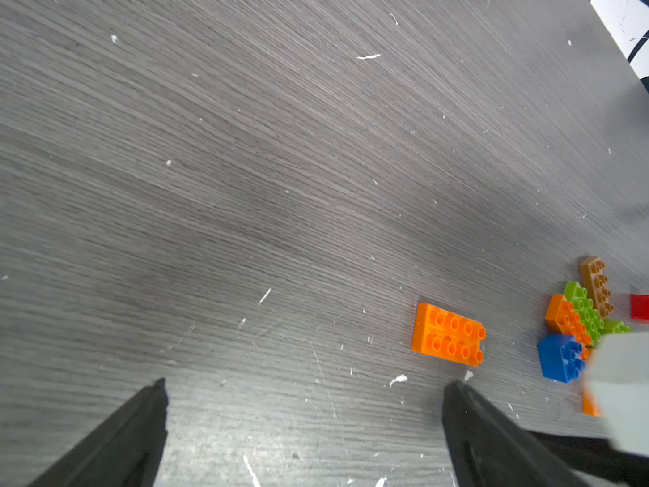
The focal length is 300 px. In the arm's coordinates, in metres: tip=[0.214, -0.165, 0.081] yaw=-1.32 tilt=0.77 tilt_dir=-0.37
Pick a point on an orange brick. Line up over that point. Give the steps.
Orange brick: pixel (449, 336)
Spot straight below the gripper: (231, 356)
Error right in the image ≈ 0.158 m
Error up in the image ≈ -0.002 m
Image right, in the arm's axes = (cos(yaw), sin(yaw)) = (cos(-1.32), sin(-1.32)) = (0.248, -0.969)
Image up, in the arm's axes = (-sin(yaw), cos(yaw)) = (0.969, 0.248)
Move = error right * image right + error up * image up = 0.158 * (0.248, -0.969) + (-0.002) * (0.969, 0.248) = (0.037, -0.154) m
Target = tip + move = (0.214, -0.165) + (0.037, -0.154) = (0.251, -0.319) m
Length of the move = sqrt(0.037^2 + (-0.154)^2) = 0.158 m
Lined up to begin with (within 0.02 m)? 0.158 >= 0.02, so no
